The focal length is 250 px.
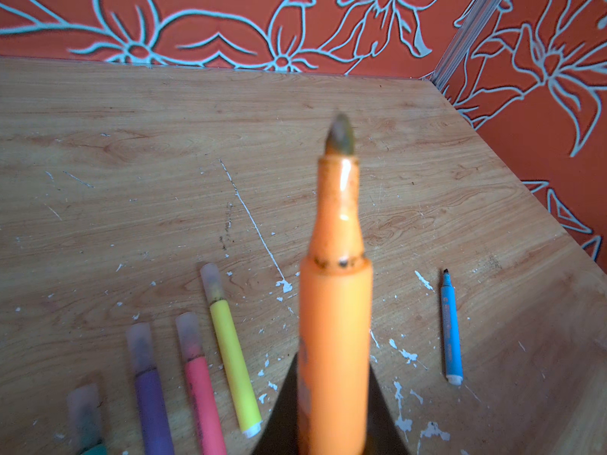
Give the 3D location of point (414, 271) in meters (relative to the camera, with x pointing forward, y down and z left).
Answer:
(0.316, 0.052, -0.142)

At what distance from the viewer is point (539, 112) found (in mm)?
503

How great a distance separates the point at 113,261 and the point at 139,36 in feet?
1.084

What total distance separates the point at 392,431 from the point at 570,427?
0.360m

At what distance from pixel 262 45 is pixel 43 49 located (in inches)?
11.82

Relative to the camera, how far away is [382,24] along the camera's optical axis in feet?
1.651

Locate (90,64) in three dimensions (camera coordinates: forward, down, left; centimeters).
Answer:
(36.5, -20.7, 28.7)

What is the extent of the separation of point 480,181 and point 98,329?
0.571 meters

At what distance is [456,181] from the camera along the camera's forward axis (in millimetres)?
434

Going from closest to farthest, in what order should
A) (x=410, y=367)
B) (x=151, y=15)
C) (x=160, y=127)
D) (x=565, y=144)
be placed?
(x=410, y=367) → (x=160, y=127) → (x=151, y=15) → (x=565, y=144)

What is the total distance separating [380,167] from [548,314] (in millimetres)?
305

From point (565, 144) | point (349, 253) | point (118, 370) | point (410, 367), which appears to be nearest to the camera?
point (349, 253)

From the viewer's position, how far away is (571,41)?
0.437 meters

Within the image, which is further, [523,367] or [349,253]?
[523,367]

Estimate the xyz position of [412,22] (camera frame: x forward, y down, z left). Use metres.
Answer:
(0.524, -0.418, -0.239)

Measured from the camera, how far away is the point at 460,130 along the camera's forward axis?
534 mm

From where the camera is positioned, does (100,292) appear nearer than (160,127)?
Yes

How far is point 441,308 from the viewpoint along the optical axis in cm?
29.8

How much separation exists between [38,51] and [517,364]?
2.334 ft

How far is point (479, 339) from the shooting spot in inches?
11.37

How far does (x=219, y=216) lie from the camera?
0.963 feet

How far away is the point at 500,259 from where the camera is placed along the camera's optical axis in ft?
1.191
